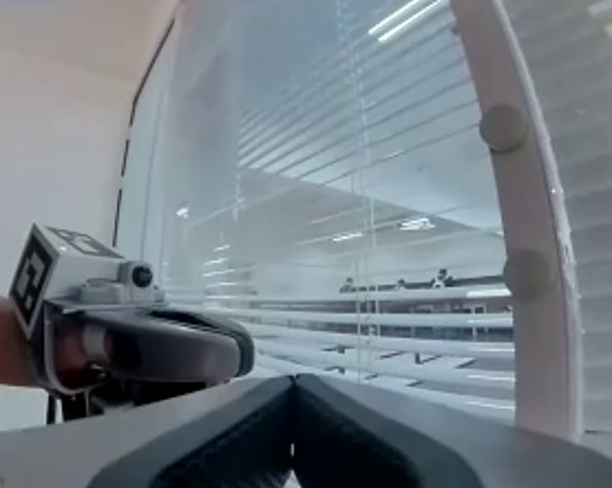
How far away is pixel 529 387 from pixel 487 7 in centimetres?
27.2

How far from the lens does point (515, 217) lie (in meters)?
0.194

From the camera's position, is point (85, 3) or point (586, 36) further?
point (85, 3)

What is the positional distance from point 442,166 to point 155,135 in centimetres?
101.2

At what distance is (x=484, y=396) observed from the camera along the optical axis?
225 mm

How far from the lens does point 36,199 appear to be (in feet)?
4.605

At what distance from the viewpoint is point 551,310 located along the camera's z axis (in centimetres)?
17.4

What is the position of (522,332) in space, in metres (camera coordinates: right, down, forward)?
(0.135, 0.057, 0.188)

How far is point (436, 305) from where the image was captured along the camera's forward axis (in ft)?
0.882

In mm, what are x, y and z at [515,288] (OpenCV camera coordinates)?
(130, 29, 190)

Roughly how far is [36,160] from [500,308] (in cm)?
200.1

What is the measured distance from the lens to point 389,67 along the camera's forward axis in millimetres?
319

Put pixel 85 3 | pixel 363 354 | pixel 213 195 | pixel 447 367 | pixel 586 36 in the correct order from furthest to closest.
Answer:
1. pixel 85 3
2. pixel 213 195
3. pixel 363 354
4. pixel 447 367
5. pixel 586 36

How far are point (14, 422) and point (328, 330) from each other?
184.2cm

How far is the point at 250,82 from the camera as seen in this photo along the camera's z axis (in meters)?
0.575

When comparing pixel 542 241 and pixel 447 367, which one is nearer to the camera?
pixel 542 241

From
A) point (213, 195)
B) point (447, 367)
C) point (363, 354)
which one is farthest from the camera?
point (213, 195)

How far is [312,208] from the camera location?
0.412 metres

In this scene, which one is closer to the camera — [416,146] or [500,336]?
[500,336]

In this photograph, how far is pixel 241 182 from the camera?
1.848ft

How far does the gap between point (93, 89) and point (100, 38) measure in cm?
38.7

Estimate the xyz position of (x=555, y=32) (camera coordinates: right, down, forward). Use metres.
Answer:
(0.177, -0.144, 0.176)

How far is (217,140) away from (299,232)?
35.4 centimetres
